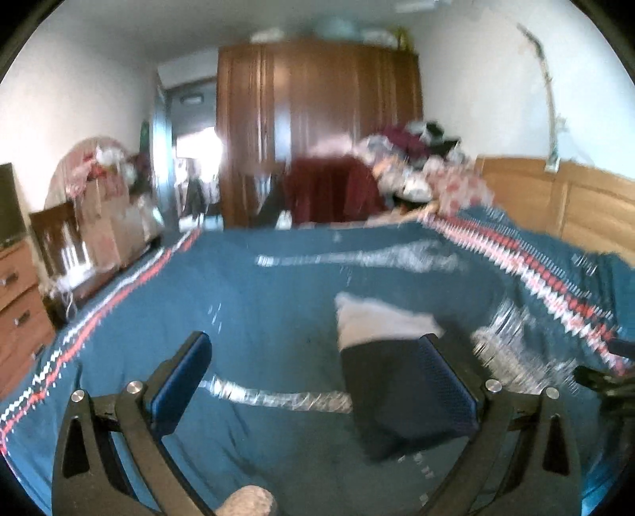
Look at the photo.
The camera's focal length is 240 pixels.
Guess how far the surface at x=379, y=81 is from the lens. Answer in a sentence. The camera is 1.76 meters from the surface at x=379, y=81.
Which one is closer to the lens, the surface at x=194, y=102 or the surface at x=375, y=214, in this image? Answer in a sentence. The surface at x=375, y=214 is the nearer one.
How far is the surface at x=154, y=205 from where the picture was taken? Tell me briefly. 1.82 meters, roughly.
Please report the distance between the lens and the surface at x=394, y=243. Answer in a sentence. The depth is 1.02 meters.
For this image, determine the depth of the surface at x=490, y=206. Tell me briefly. Roughly 1.01 meters from the viewpoint.
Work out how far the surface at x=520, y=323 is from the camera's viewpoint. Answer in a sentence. It's roughly 0.44 meters from the lens.
